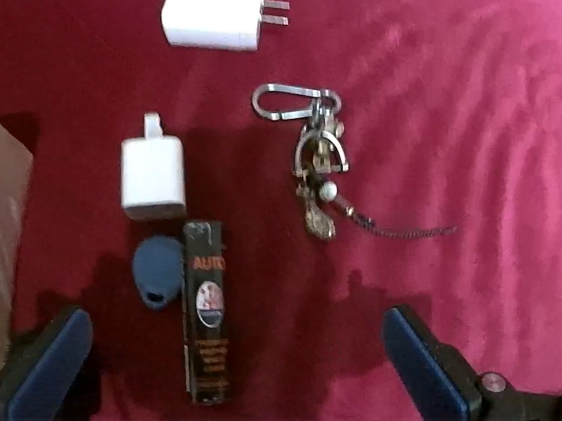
Q: Assuming the box near (202, 303) stays put, should the small white charger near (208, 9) be carried down or up in the picture to reach it?
A: down
Q: Is the box near (202, 303) broader than 4 centimeters?
A: no
